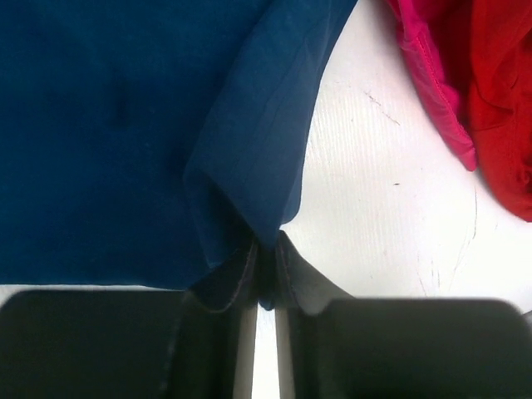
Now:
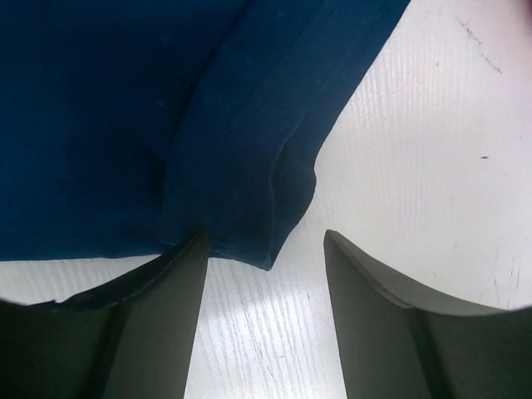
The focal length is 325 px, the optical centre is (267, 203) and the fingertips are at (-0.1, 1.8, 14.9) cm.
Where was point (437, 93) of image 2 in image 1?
[354, 139]
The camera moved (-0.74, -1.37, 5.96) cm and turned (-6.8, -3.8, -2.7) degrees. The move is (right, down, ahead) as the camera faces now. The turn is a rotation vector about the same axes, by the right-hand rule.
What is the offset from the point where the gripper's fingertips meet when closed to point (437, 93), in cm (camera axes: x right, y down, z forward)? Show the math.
In image 1: (354, 139)
Lens distortion: small
Without the rotation = (354, 139) rotated by (6.8, 3.8, 2.7) degrees = (385, 101)
Shift in x = 385 − 437 = -52 px
Pixels from centre = 385 − 267 = 118 px
Depth = (focal length × move right − pixels from centre × move ahead) / shift = (325 × (-0.74) − 118 × 5.96) / (-52) = (-240.5 − 703.28) / (-52) = -943.78 / (-52) = 18.1 cm
Right of the camera ≈ 9.6 cm
Down from the camera ≈ -6.2 cm
From the fingertips = (right, down, depth) − fingertips = (9.6, -6.2, 18.1) − (-0.1, 1.8, 14.9) = (9.7, -8.0, 3.2) cm
Between the fingers? no
